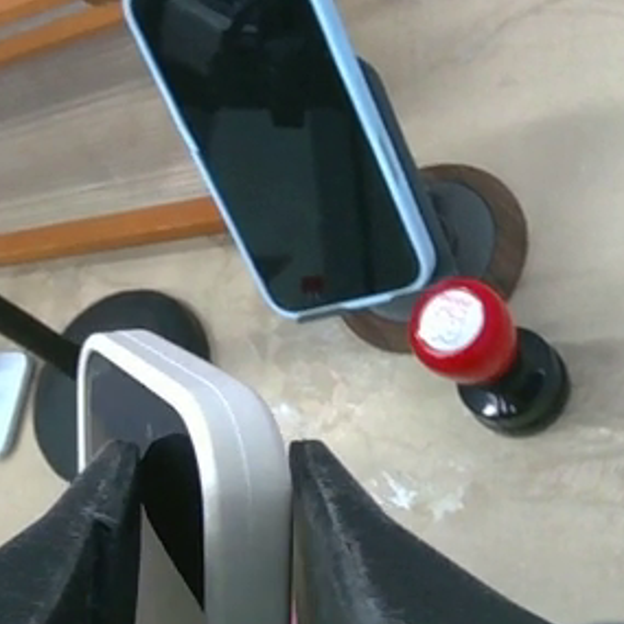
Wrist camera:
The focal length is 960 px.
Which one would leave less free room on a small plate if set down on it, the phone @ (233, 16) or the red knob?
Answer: the phone
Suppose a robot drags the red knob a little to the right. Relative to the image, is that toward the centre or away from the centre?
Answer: away from the centre
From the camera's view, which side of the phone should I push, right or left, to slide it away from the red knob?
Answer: right
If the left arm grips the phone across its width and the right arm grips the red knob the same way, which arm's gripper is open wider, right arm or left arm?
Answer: left arm
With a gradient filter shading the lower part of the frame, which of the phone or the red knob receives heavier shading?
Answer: the red knob
